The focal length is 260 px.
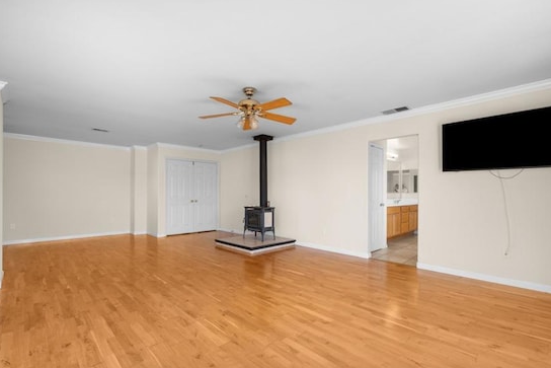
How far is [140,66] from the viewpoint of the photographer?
9.21 feet

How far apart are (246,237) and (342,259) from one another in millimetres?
2371

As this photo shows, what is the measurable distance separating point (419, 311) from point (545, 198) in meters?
2.21

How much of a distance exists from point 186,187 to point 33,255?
11.9 ft

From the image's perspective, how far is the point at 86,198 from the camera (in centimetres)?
676

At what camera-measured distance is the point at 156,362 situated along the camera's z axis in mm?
1773

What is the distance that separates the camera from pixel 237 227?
298 inches

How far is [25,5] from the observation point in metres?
1.91

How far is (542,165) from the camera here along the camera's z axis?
322 cm

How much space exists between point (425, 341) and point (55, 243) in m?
7.32

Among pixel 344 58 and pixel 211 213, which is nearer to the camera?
pixel 344 58

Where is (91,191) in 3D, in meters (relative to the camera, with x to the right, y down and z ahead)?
(-4.89, 0.20, 6.87)

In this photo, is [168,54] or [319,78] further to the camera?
[319,78]

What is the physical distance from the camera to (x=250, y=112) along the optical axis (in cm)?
348

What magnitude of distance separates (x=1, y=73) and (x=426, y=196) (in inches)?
226

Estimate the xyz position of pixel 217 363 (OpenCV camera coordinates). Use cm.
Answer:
(-41, 126, 178)

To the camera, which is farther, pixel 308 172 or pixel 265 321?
pixel 308 172

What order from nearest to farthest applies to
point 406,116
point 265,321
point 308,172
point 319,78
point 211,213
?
point 265,321 → point 319,78 → point 406,116 → point 308,172 → point 211,213

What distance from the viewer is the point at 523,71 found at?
3058 millimetres

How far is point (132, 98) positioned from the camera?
3738mm

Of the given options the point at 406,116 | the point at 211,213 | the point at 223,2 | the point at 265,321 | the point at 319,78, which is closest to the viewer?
the point at 223,2

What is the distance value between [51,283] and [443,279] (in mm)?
5265

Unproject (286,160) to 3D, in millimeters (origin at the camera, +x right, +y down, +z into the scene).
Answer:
(239, -539, 6279)
